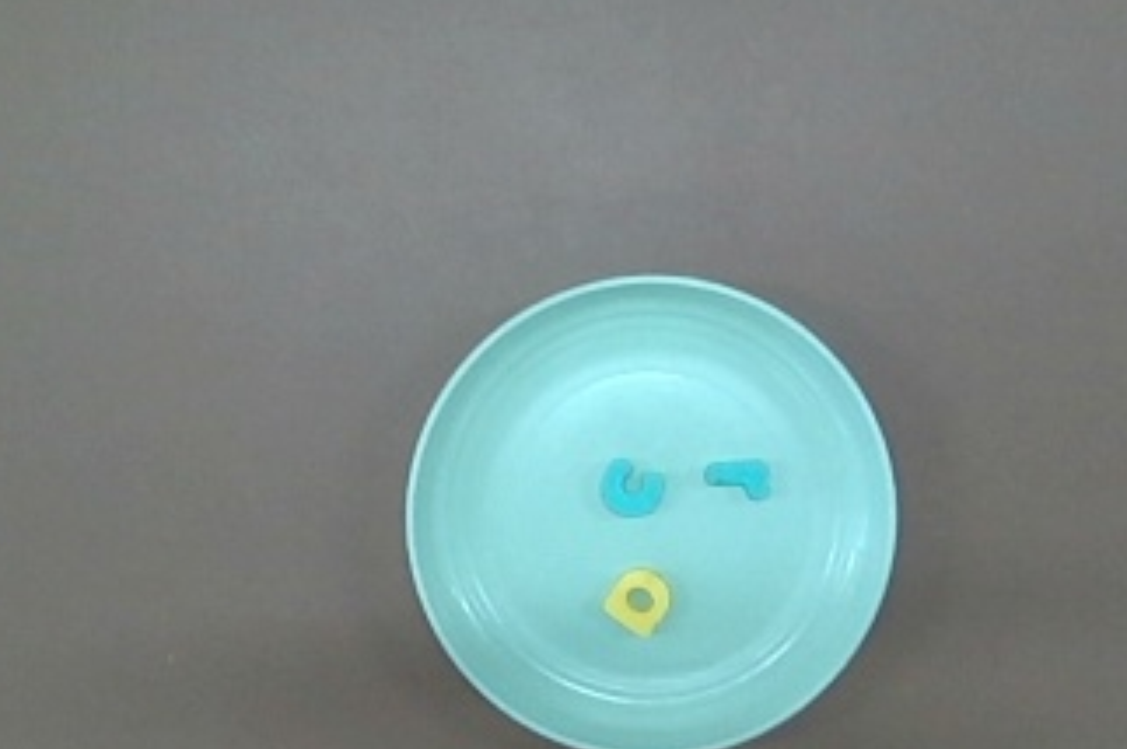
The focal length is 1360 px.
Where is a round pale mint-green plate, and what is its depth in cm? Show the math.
Location: (663, 376)
Edge pixels: (407, 518), (894, 518)
Size in the image = 894 − 407 = 487 px
Actual size ≈ 19.7 cm
Distance from the camera = focal length × actual size ÷ size in the image = 1360 × 19.7 ÷ 487 = 55.0 cm
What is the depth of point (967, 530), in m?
0.573
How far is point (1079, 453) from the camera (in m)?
0.570
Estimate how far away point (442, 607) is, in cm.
55.6
